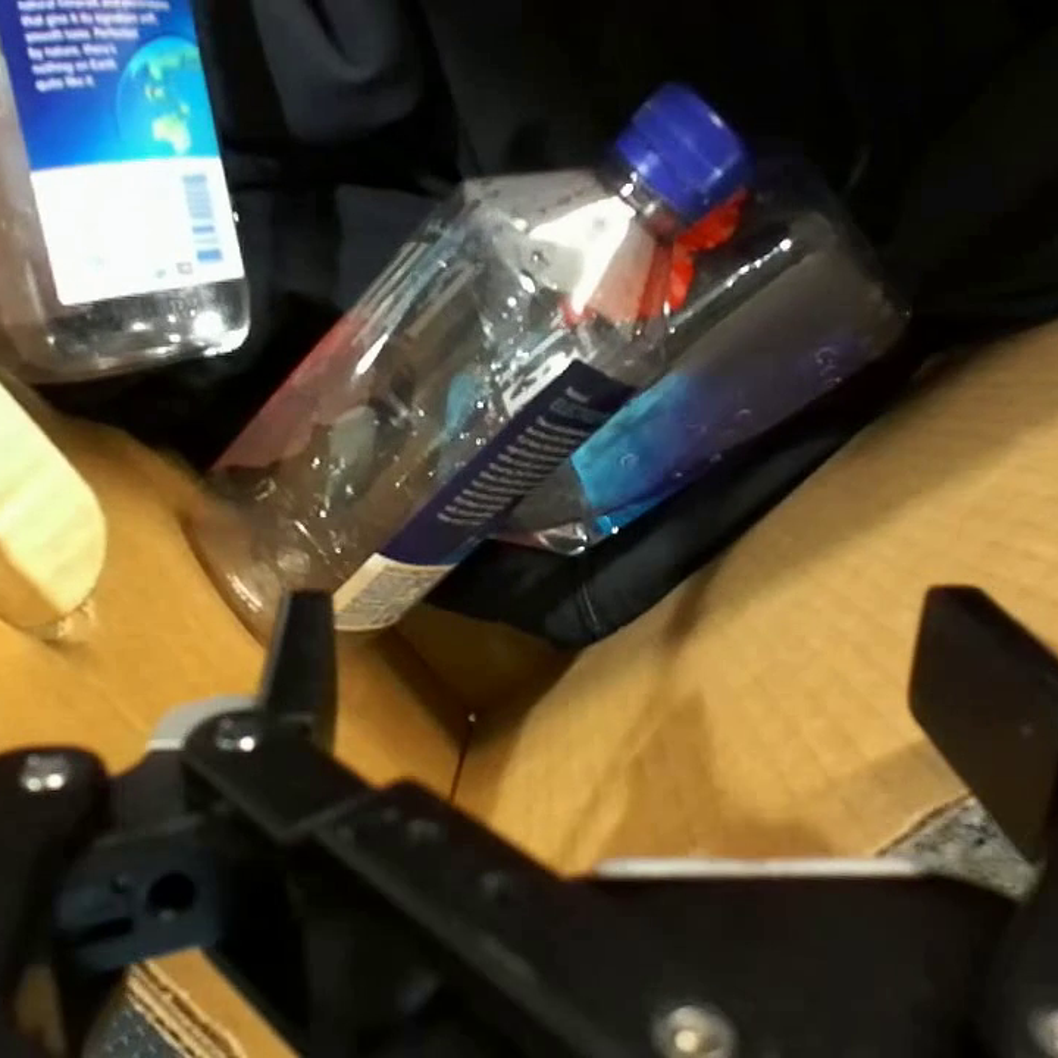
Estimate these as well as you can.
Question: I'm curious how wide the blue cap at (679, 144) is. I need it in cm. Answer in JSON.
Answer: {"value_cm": 3.3}

